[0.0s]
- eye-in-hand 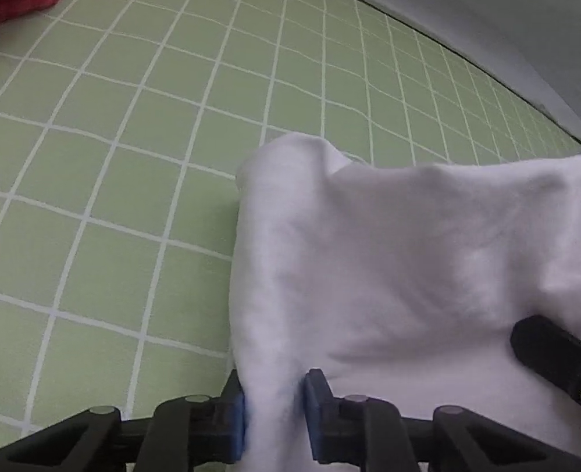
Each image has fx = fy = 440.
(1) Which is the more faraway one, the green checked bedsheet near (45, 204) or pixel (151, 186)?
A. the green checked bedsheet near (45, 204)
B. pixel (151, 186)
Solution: B. pixel (151, 186)
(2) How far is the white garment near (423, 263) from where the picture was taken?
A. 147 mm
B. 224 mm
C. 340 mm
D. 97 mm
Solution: A. 147 mm
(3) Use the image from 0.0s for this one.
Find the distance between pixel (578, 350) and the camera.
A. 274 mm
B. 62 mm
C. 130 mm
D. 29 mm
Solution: C. 130 mm
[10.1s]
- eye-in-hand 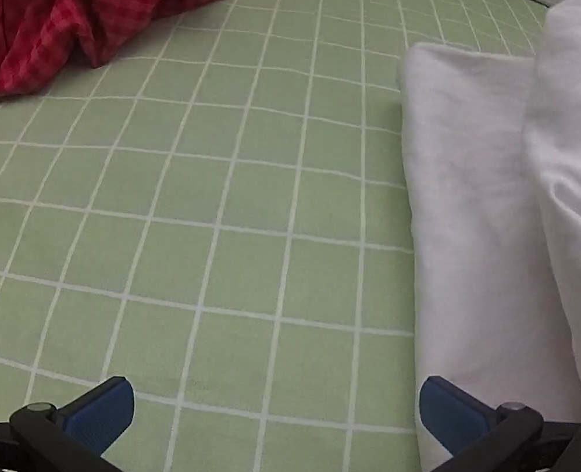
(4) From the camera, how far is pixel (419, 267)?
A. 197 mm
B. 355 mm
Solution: A. 197 mm
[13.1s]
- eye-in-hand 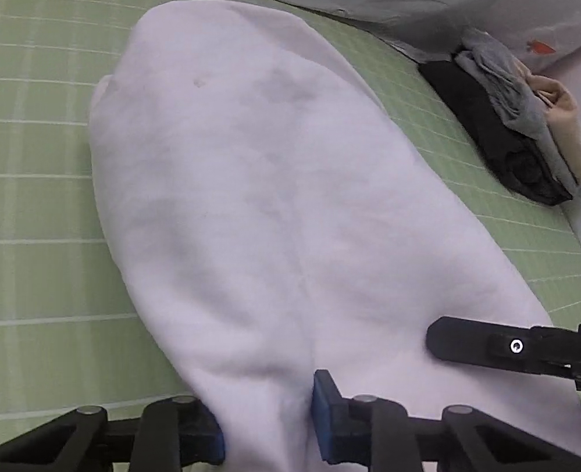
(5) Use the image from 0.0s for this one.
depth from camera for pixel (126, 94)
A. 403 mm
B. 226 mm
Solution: B. 226 mm
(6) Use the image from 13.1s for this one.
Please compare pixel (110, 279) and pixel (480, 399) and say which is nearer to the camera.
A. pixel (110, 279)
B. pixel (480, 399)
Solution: B. pixel (480, 399)
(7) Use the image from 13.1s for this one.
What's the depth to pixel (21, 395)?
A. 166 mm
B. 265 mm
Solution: A. 166 mm
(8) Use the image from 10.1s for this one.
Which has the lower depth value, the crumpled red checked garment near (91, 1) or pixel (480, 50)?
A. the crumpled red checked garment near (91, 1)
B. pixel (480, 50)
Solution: A. the crumpled red checked garment near (91, 1)
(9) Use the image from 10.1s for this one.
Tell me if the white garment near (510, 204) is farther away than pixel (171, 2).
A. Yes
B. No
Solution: B. No
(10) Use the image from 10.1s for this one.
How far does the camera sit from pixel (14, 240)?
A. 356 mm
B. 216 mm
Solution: B. 216 mm
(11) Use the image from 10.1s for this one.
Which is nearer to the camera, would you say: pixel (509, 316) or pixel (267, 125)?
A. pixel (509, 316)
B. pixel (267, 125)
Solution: A. pixel (509, 316)
